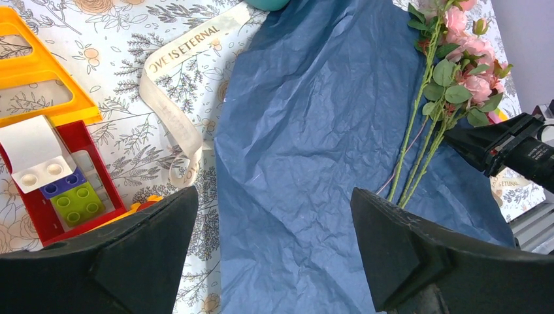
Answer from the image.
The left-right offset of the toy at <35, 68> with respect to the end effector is 8.8 inches left.
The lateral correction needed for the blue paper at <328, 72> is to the right.
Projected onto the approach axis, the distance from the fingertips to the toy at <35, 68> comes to 5.8 inches.
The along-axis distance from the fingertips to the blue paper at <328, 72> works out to 10.4 inches.
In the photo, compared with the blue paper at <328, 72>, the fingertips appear lower.
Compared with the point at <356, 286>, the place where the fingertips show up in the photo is higher.
